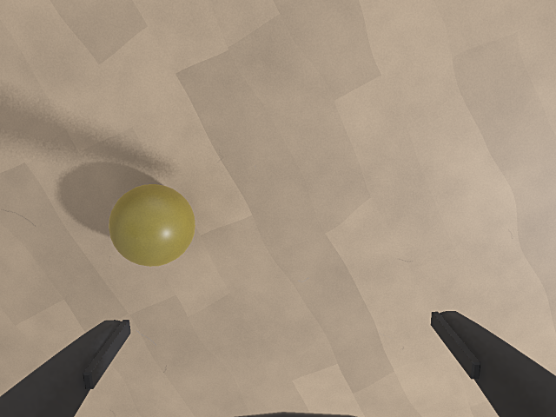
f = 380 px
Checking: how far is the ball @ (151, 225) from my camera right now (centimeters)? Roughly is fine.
19 cm.

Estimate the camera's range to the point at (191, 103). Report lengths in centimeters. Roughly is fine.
22 cm.

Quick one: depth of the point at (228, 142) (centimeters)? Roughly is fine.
23 cm.

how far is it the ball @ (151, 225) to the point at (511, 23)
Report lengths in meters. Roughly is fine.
0.22 m.

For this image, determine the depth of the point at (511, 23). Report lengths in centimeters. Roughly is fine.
21 cm.

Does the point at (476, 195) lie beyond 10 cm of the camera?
Yes.

